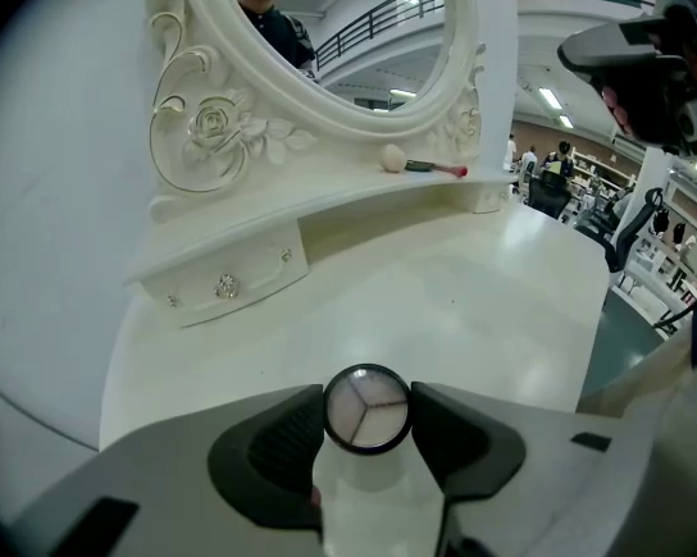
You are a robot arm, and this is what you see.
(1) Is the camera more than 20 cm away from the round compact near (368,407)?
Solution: nope
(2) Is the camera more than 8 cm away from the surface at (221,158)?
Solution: yep
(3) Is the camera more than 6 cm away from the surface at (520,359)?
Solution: yep
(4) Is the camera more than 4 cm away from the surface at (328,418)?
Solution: yep
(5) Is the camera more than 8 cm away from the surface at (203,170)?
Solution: yep
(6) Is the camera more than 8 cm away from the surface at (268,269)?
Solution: yep
